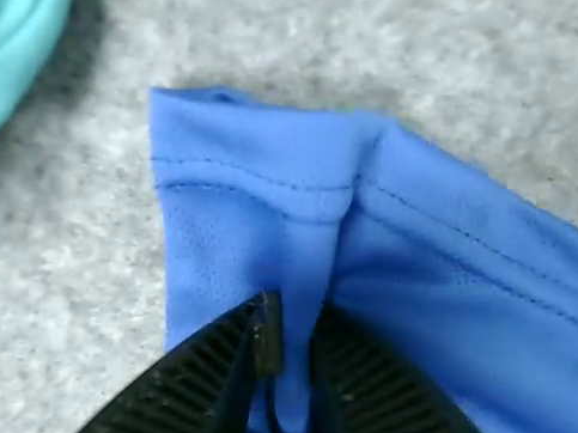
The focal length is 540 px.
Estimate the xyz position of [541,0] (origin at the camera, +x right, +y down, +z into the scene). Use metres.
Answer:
(0.050, -0.043, 0.108)

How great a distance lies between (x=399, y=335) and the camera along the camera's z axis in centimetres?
12.3

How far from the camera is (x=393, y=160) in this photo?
0.11 meters

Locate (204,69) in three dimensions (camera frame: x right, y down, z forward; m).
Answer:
(-0.017, -0.030, 0.113)

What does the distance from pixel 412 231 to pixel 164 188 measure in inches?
2.10

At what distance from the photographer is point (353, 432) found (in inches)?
3.37

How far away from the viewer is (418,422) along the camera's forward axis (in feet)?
0.28

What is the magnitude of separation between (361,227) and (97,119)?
0.06 m

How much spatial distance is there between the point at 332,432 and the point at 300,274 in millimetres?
36

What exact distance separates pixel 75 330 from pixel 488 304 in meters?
0.10

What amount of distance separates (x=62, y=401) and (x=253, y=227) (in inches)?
2.83

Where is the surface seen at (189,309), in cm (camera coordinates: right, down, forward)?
(-2.2, 2.0, 12.1)

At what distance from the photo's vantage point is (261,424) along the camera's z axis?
0.408ft

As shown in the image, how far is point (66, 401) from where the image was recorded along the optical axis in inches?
5.55

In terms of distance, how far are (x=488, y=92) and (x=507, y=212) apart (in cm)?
2.6

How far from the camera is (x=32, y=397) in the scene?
14.1cm

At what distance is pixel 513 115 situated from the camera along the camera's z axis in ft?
0.38

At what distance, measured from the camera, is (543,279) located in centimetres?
12.2
